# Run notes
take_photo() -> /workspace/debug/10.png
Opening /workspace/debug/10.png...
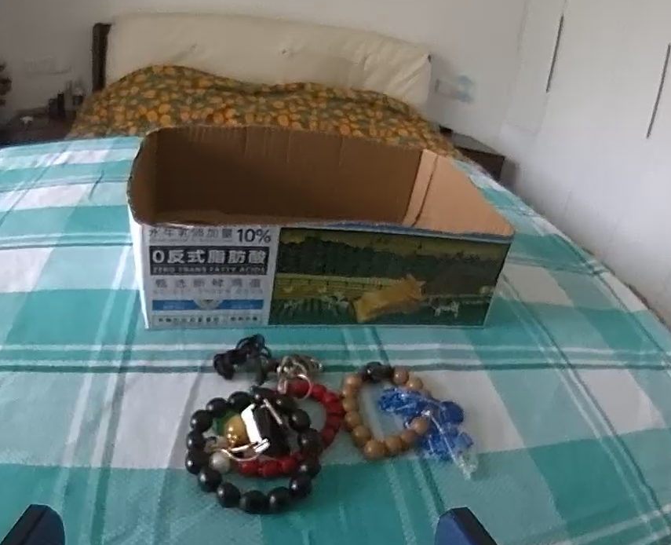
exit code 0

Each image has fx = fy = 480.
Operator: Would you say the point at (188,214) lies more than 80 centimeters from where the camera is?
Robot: no
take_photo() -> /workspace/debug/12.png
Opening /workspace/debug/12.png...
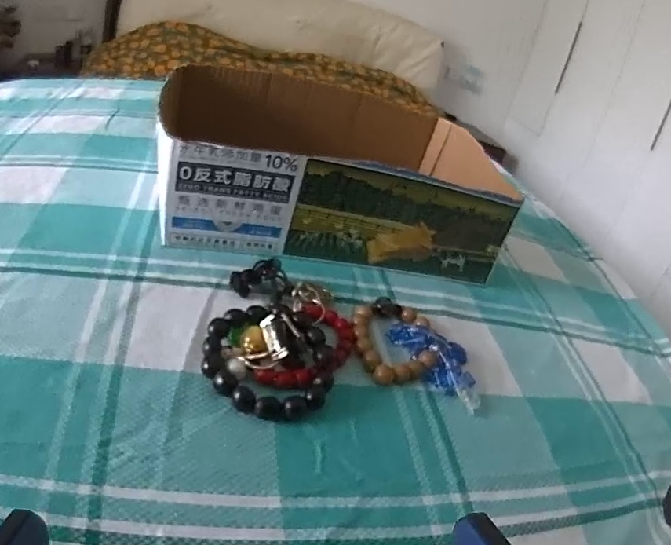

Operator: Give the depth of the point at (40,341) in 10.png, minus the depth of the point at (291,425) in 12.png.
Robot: 5.7 centimeters
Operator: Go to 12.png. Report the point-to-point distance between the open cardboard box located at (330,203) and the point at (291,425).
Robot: 16.6 centimeters
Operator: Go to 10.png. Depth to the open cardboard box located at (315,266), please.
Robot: 32.7 centimeters
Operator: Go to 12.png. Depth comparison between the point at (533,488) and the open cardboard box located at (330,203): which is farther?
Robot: the open cardboard box located at (330,203)
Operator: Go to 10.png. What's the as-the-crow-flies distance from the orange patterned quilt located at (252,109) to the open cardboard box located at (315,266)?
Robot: 193.9 centimeters
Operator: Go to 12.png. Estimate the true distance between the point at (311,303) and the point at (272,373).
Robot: 7.3 centimeters
